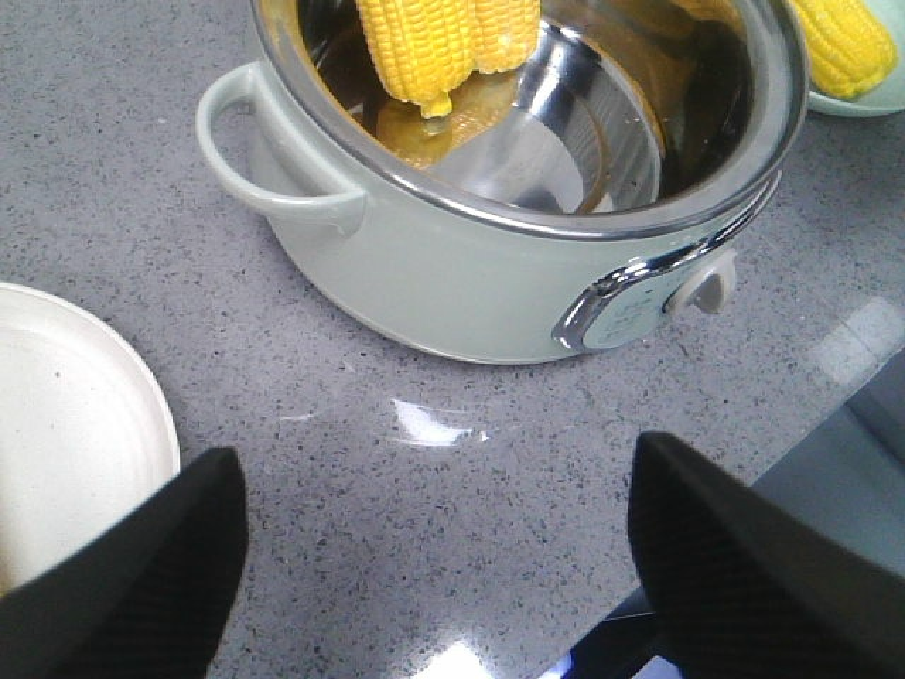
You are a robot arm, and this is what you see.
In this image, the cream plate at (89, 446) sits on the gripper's left.
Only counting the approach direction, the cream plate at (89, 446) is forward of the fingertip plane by 16.1 cm.
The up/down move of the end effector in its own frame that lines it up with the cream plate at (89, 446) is 9.5 cm down.
